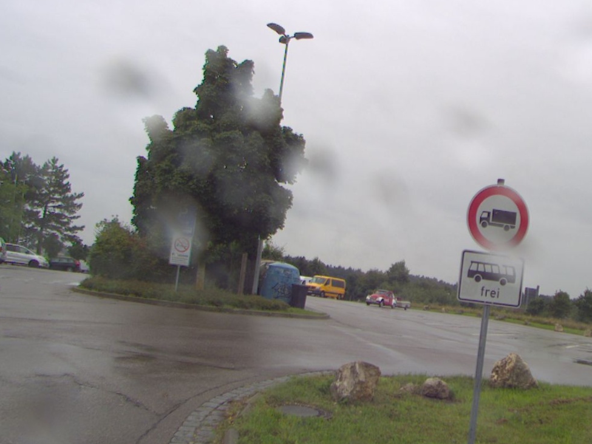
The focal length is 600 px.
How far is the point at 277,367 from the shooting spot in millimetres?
8727

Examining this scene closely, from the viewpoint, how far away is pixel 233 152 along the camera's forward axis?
61.7 feet

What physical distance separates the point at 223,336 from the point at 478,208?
7900 millimetres

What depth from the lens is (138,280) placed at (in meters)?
22.3

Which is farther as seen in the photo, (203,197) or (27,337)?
(203,197)

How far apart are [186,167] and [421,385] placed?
12436 millimetres

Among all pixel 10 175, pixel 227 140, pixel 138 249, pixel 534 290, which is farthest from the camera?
pixel 10 175

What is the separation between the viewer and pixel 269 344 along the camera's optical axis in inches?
456

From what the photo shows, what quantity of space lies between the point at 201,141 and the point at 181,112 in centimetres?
327

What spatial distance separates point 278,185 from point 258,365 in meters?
11.2

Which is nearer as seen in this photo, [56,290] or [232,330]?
[232,330]

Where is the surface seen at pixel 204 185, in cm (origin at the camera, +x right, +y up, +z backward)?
(-258, 100, -1876)

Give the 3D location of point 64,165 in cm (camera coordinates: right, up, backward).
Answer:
(-2694, 617, -7886)

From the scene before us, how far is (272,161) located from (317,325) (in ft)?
17.5

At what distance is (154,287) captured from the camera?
1974cm

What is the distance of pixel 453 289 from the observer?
5281 millimetres

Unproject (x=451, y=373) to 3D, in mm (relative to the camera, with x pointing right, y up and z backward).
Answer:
(2525, -2374, -9387)

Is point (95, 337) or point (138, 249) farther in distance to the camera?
point (138, 249)

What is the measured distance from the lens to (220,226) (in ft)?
63.5

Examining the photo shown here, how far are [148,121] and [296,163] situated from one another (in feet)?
15.7

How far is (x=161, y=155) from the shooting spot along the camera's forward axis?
2040 cm

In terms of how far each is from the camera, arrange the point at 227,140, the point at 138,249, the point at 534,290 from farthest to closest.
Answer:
1. the point at 138,249
2. the point at 227,140
3. the point at 534,290

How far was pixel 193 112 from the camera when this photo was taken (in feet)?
68.2
